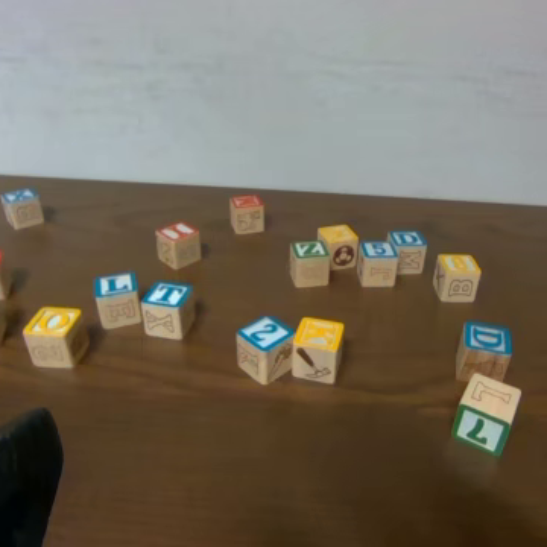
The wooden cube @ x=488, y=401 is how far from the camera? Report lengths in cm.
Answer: roughly 28.7 centimetres
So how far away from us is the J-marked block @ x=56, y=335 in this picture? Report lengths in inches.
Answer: roughly 12.8 inches
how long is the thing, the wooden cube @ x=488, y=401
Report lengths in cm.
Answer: roughly 4.1 centimetres
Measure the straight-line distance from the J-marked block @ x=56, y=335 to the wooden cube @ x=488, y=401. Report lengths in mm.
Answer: roughly 275 millimetres
